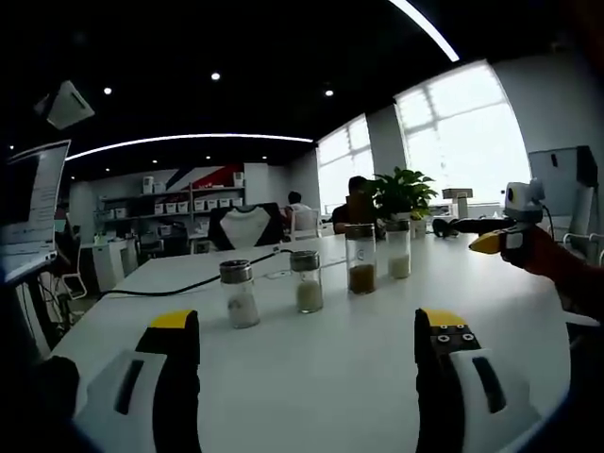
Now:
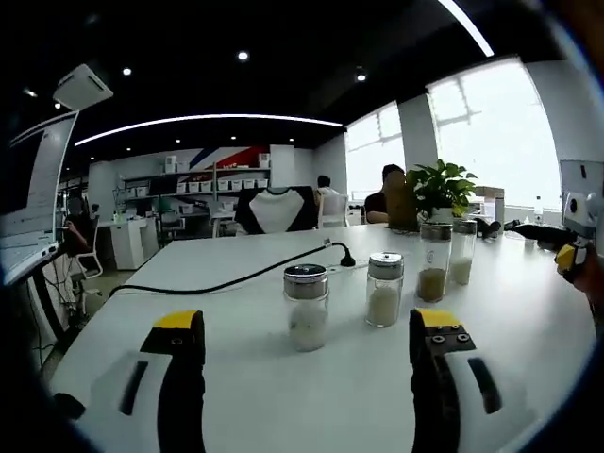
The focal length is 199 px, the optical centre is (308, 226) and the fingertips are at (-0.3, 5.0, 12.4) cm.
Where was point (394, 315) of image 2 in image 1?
[318, 302]
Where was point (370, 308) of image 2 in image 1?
[298, 297]
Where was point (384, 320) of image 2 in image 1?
[310, 306]
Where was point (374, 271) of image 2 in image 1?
[295, 265]
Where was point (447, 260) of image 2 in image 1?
[378, 257]
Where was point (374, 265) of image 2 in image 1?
[293, 260]
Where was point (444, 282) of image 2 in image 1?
[374, 276]
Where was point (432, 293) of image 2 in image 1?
[360, 285]
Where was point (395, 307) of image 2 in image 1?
[318, 295]
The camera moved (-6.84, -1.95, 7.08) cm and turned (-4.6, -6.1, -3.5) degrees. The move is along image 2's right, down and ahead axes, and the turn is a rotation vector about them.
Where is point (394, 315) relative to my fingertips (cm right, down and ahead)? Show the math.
In image 1: (318, 302)
Lens distortion: too large to triangulate
Depth ≈ 21.7 cm
Right of the camera ≈ 11.0 cm
Down from the camera ≈ 11.4 cm
From the fingertips = (right, down, depth) − fingertips = (11.0, 11.4, 21.7) − (-0.3, 5.0, 12.4) = (11.3, 6.4, 9.3) cm
Would closing now pinch that exact spot? no
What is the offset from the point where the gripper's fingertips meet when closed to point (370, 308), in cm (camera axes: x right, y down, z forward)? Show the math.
In image 1: (298, 297)
Lens distortion: too large to triangulate
Depth ≈ 22.4 cm
Right of the camera ≈ 7.7 cm
Down from the camera ≈ 10.2 cm
From the fingertips = (right, down, depth) − fingertips = (7.7, 10.2, 22.4) − (-0.3, 5.0, 12.4) = (8.0, 5.2, 10.0) cm
Would closing now pinch that exact spot? no
